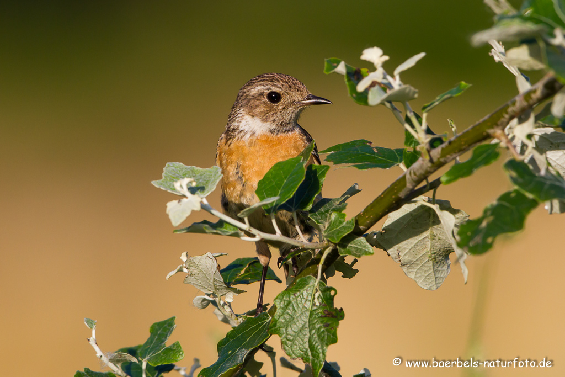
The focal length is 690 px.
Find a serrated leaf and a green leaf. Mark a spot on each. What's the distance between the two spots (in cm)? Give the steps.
Serrated leaf: pixel (419, 242), depth ~ 33.3 cm
Green leaf: pixel (363, 155), depth ~ 32.0 cm
Offset in the image plane ~ 5.0 cm
Depth offset = 33.3 - 32.0 = 1.3 cm
Total distance = sqrt(offset in the image plane**2 + depth offset**2) = sqrt(5.0**2 + 1.3**2) = 5.2 cm
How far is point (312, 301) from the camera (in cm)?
31.7
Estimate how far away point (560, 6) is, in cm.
25.5
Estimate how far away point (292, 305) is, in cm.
32.0
